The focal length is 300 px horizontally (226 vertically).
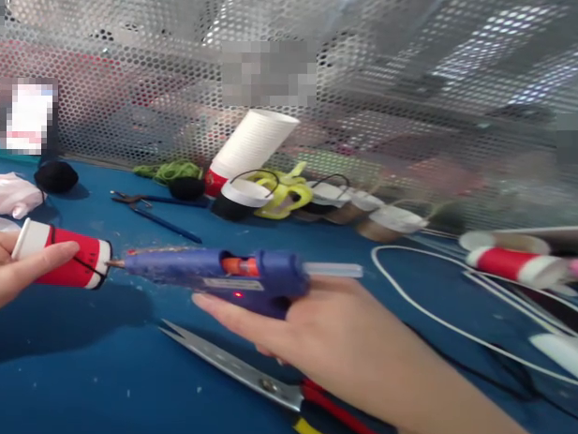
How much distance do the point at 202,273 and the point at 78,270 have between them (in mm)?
95

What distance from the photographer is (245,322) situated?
0.196 metres

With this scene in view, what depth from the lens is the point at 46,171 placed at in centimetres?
34.1

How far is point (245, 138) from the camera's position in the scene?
52.7 centimetres

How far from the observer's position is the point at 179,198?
0.535 meters

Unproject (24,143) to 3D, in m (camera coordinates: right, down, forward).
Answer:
(-0.375, -0.161, 0.374)

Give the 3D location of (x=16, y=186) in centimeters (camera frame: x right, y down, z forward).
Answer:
(-27.9, -4.1, 26.8)

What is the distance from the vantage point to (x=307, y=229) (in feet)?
2.187

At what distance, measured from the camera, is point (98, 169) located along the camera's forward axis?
1.634ft

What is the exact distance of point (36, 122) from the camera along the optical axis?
14.81 inches

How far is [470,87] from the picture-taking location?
2.051 m

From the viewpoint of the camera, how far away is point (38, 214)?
0.319 meters

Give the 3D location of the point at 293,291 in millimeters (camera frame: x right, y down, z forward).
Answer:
(3, 48, 185)
